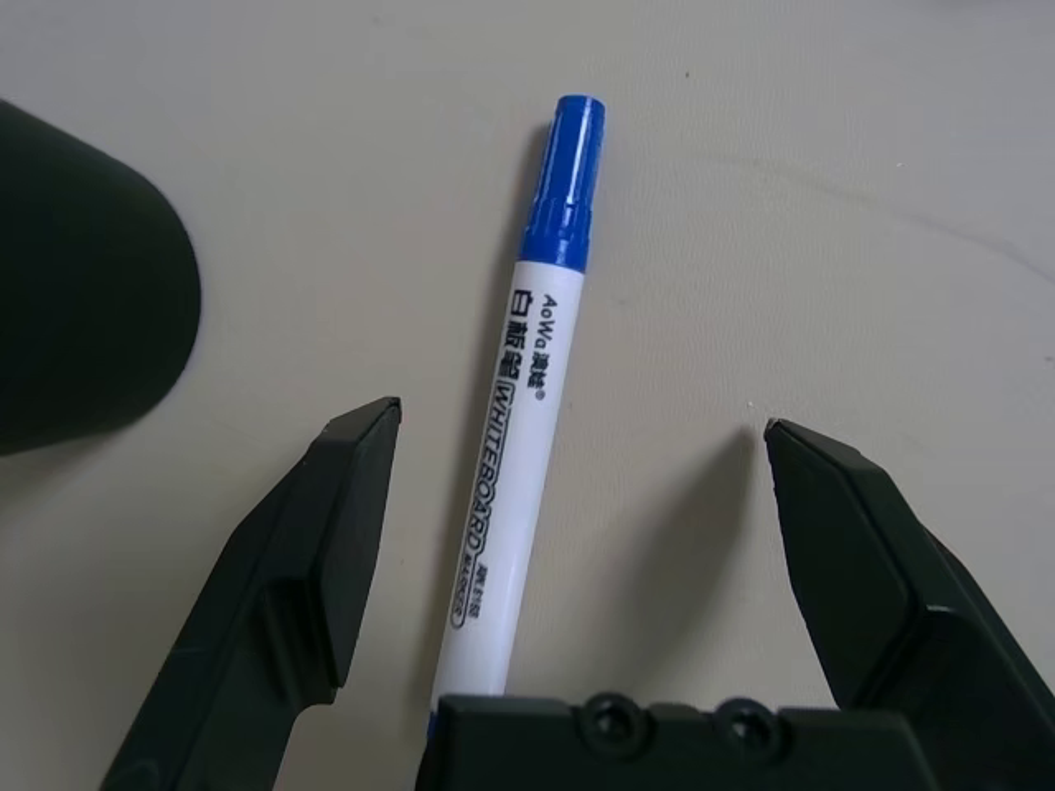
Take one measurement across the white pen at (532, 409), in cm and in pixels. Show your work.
Physical size ≈ 1.4 cm
Opposite edges: (489, 401), (557, 414)
Size in pixels = sqrt((557 - 489)^2 + (414 - 401)^2) = 69 px
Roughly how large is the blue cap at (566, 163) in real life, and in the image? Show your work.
Physical size ≈ 3.4 cm
Opposite edges: (552, 262), (576, 95)
Size in pixels = sqrt((576 - 552)^2 + (262 - 95)^2) = 169 px
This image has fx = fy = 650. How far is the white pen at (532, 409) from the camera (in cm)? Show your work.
Depth = focal length * physical size / size in pixels = 650 * 1.4 / 69 = 13.2 cm
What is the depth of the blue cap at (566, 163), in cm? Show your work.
Depth = focal length * physical size / size in pixels = 650 * 3.4 / 169 = 13.1 cm
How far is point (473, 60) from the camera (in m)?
0.14
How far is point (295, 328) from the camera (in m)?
0.14
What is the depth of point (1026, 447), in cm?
13.2
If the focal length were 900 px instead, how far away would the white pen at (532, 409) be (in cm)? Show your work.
Depth = focal length * physical size / size in pixels = 900 * 1.4 / 69 = 18.3 cm
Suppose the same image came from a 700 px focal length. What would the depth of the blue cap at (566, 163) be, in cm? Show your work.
Depth = focal length * physical size / size in pixels = 700 * 3.4 / 169 = 14.1 cm
